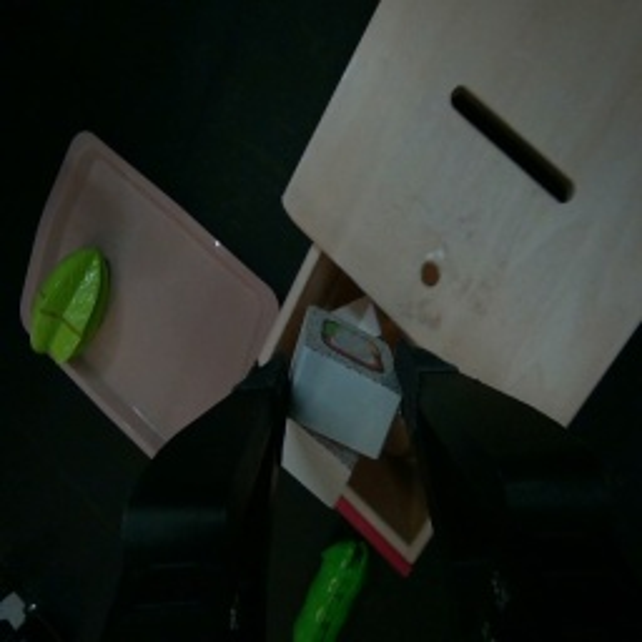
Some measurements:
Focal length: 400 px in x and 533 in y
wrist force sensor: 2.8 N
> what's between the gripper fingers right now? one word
box
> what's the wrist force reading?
2.8 N
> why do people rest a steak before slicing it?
Resting helps the meat hold on to its juices, so less runs out when you cut it.
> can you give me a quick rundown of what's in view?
A dark scene with a pale wooden unit at upper right and an open drawer sticking out from under it, with light-coloured blocks or boxes inside. A pinkish tray with a green star-fruit-like item sits on the left, and another bright green item lies near the bottom. Two black gripper fingers reach in from the bottom, on either side of a whitish box.
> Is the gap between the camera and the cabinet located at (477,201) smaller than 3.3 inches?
Nope.
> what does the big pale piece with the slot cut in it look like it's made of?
light wood, maybe plywood
